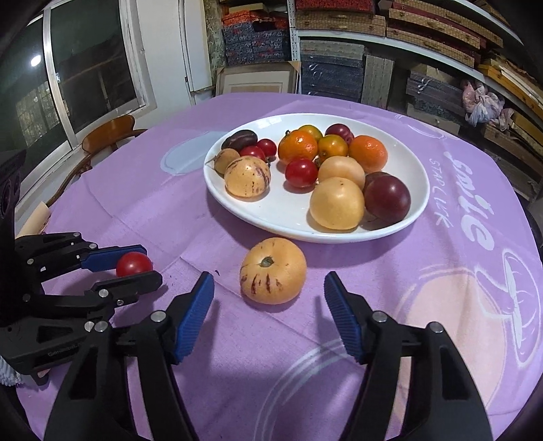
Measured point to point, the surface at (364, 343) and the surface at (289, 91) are 1354 mm apart.
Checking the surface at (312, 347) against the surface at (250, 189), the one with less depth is the surface at (312, 347).
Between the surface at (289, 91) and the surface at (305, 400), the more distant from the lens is the surface at (289, 91).
